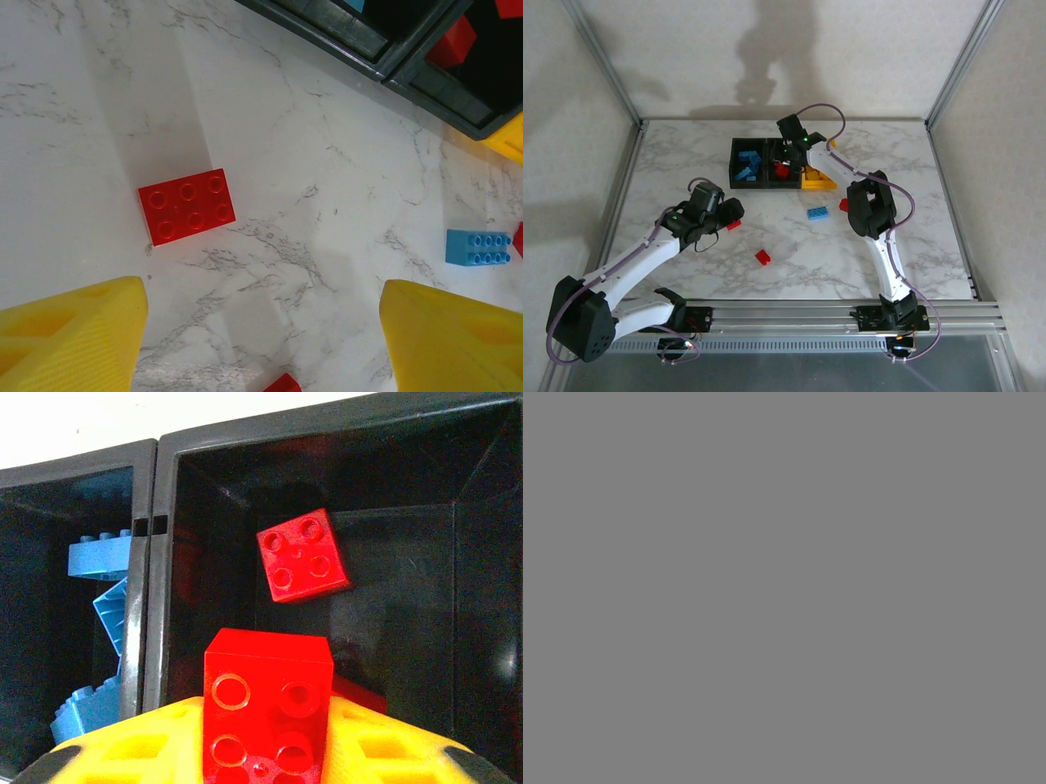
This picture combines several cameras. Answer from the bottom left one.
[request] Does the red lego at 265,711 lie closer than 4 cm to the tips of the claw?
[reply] yep
